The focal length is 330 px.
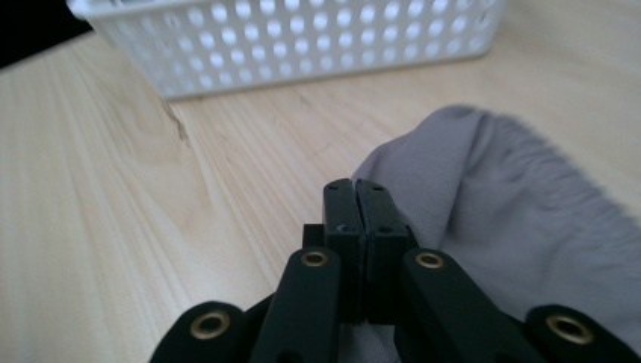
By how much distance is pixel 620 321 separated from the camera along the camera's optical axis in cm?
10.9

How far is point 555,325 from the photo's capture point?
2.28 inches

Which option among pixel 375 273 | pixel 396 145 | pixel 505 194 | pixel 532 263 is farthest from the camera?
pixel 396 145

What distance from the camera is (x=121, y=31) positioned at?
0.188 m

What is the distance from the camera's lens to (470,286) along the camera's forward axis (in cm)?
6.4

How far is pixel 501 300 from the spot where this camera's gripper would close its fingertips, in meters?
0.074

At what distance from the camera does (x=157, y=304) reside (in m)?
0.159

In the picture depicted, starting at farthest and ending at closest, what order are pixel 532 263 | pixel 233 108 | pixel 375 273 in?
pixel 233 108 > pixel 532 263 > pixel 375 273

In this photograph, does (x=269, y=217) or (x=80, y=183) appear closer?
(x=269, y=217)

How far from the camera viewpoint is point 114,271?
0.172 m

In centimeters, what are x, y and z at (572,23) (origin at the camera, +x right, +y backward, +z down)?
(18.2, -23.6, -11.4)

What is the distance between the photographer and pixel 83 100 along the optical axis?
26.0 centimetres

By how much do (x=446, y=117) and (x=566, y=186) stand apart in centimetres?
7.1

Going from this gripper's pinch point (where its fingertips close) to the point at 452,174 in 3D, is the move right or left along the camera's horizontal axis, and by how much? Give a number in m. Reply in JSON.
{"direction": "right", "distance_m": 0.060}

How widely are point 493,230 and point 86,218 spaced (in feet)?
0.738

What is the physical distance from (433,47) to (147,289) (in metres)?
0.223

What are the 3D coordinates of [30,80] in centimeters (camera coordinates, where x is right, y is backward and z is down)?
(-25.4, -28.7, -8.8)

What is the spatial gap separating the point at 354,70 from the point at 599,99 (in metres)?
0.150

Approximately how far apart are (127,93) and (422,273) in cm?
27.1

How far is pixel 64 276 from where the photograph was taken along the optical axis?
17.5cm

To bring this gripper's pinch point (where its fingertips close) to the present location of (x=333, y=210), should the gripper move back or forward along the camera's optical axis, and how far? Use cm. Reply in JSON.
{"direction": "back", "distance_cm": 2.0}

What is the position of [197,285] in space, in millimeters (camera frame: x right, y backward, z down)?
(-61, -162, 51)

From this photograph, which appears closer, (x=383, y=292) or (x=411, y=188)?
(x=383, y=292)

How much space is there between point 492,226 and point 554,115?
3.44 inches

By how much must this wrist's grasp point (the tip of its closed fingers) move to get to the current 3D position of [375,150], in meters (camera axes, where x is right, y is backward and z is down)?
(0.024, -0.080, -0.025)

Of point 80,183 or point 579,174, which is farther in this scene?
point 80,183

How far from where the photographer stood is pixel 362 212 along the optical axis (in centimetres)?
9.3
